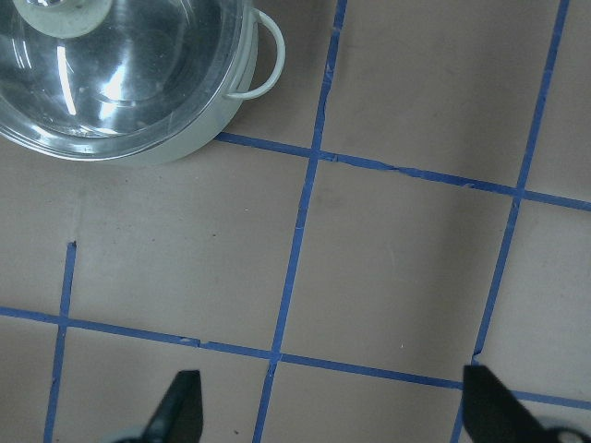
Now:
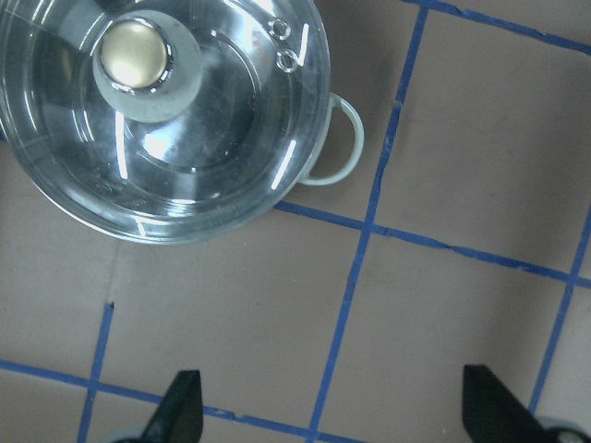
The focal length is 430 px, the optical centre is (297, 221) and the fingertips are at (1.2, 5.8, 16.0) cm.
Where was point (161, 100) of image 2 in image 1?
[76, 14]
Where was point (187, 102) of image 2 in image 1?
[101, 16]
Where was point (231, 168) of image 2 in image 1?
[171, 97]
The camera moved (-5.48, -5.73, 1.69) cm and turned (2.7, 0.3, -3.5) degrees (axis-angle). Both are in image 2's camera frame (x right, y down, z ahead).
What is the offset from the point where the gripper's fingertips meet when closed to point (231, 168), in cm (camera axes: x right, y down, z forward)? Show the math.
Match in image 1: (171, 97)
Lens distortion: small
With the camera's turn undone = (171, 97) rotated by (-2.7, -0.3, 3.5) degrees = (177, 111)
Disparity in y = 111 − 168 = -57 px
Pixels from centre = 111 − 221 = -110 px
Depth = (focal length × move down − pixels from centre × move ahead) ÷ disparity = (430 × (-5.73) − (-110) × 1.69) ÷ (-57) = (-2463.9 − (-185.9)) ÷ (-57) = -2278 ÷ (-57) = 40.0 cm
Right of the camera = (x − centre x) × depth ÷ focal length = (231 − 297) × 40.0 ÷ 430 = -6.1 cm
Down from the camera = (y − centre y) × depth ÷ focal length = (168 − 221) × 40.0 ÷ 430 = -4.9 cm
From the fingertips = (right, down, depth) − fingertips = (-6.1, -4.9, 40.0) − (1.2, 5.8, 16.0) = (-7.3, -10.7, 24.0) cm
Would the fingertips close on that exact spot? no
